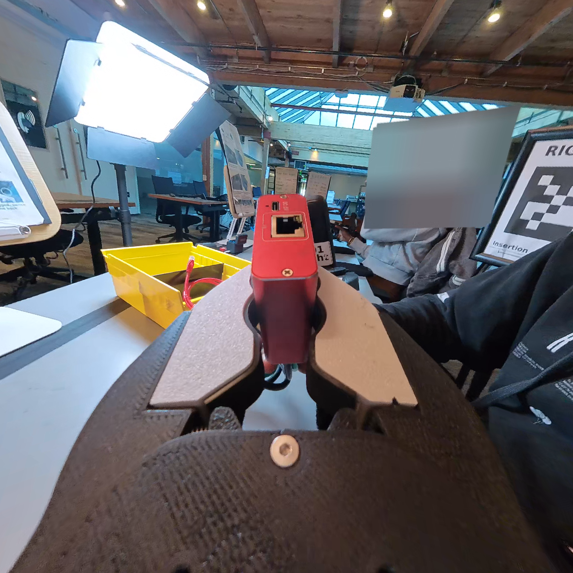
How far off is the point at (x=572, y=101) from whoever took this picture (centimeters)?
Its depth is about 370.3 centimeters.
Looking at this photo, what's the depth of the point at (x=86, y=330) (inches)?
16.2 inches, roughly.
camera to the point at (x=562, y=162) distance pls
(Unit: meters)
Its depth is about 0.511 meters.
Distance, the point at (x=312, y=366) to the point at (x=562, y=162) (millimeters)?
Straight line: 780 millimeters.
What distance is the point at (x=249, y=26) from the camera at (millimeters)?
3500 millimeters.
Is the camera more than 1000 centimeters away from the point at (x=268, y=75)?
Nope
